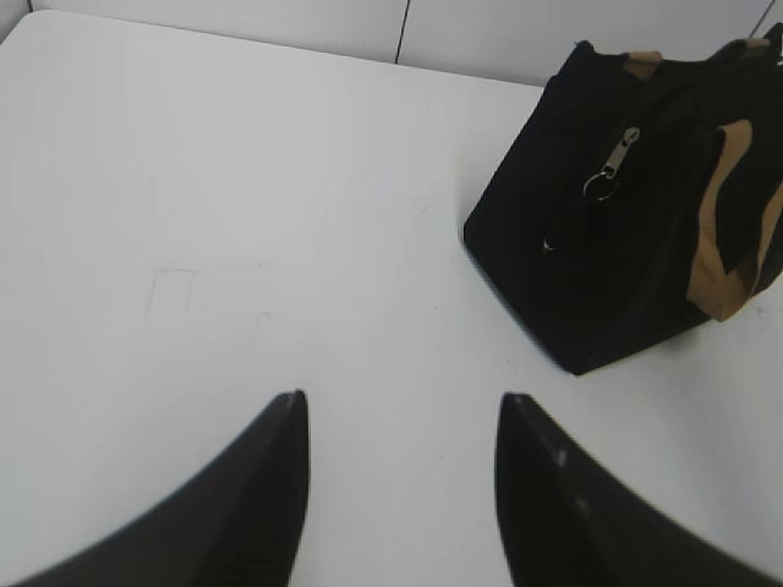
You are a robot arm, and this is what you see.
[request] Does reaching the bag near (613,245) mean moving the hand left or right? Return JSON.
[reply] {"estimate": "right"}
[request] Distance from the jaw tips to the bag near (613,245) along the approach axis? Measure in cm. Return JSON.
[reply] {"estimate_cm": 26.5}
